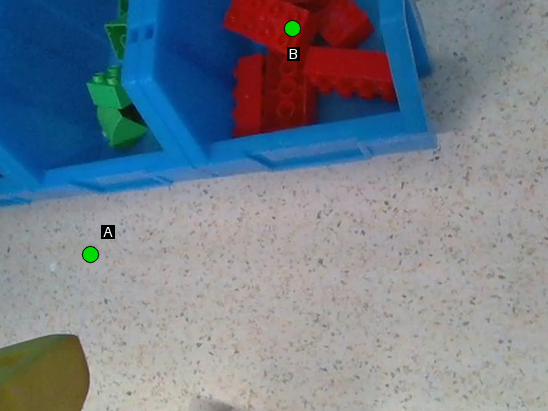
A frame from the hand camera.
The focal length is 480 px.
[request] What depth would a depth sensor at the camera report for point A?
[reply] 419 millimeters
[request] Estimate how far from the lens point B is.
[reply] 308 millimeters
